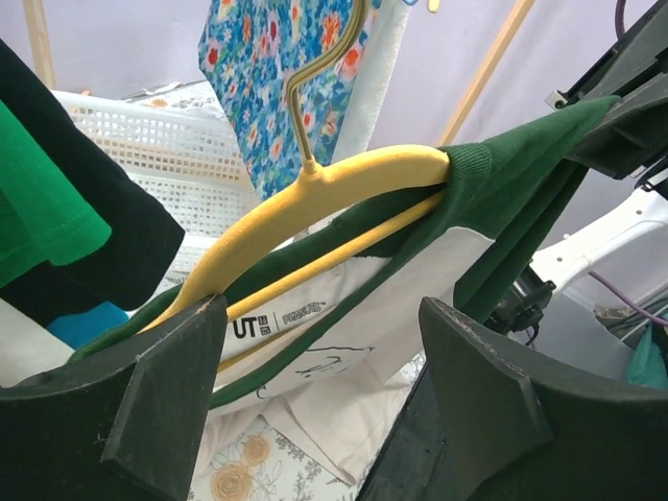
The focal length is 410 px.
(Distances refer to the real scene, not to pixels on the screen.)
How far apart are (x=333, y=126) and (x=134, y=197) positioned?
247 millimetres

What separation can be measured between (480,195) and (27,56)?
2.180 feet

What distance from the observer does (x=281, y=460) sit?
43.5 cm

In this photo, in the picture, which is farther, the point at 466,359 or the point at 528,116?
the point at 528,116

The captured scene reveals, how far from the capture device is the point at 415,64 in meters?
0.77

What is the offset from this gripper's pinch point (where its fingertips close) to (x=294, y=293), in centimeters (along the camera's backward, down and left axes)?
(-3.3, 0.0, 1.2)

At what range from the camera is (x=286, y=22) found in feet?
1.57

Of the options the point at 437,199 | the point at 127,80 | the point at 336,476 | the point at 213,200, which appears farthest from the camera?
the point at 127,80

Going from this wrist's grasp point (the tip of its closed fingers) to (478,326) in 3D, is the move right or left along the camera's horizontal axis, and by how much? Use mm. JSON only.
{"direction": "right", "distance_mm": 42}

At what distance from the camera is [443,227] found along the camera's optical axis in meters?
0.18

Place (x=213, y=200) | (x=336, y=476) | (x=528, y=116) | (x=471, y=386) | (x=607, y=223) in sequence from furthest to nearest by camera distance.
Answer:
1. (x=528, y=116)
2. (x=213, y=200)
3. (x=607, y=223)
4. (x=336, y=476)
5. (x=471, y=386)

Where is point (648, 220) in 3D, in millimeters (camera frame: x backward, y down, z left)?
(-526, -44, -420)

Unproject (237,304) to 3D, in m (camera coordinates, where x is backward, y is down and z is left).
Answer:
(-0.162, 0.020, 0.035)

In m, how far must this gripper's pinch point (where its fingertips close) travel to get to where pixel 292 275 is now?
0.02

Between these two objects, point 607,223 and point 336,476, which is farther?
point 607,223

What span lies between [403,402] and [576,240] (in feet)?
1.06

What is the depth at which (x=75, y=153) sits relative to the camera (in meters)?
0.20

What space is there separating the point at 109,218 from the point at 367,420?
39.0 centimetres

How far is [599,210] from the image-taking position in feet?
2.46

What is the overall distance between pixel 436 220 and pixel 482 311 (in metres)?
0.19

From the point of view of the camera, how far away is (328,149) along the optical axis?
44.7 cm

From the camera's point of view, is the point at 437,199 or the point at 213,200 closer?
the point at 437,199

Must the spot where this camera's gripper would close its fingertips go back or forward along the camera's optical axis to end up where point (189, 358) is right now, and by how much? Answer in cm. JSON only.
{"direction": "back", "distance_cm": 3.9}

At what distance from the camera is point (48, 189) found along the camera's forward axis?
0.18 metres

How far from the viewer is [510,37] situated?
538 mm

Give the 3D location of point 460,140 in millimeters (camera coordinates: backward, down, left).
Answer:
(-803, -224, -266)

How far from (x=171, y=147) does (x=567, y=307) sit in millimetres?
779
